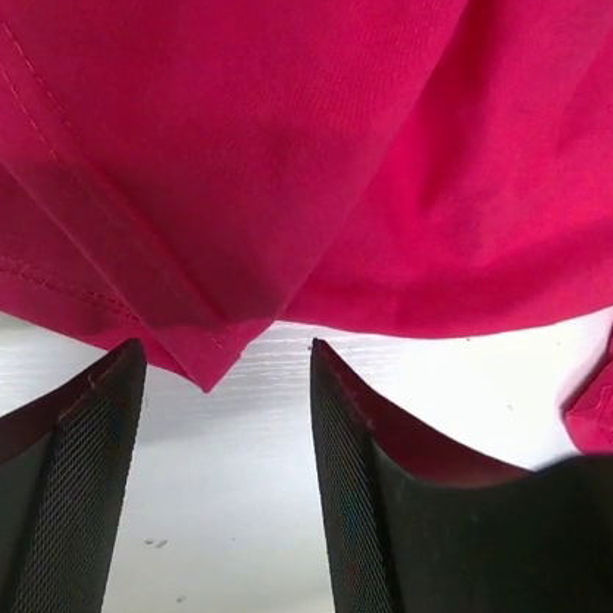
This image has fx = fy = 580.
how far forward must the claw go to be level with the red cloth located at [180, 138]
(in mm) 22
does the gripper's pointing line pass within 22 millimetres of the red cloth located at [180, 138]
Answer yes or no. no
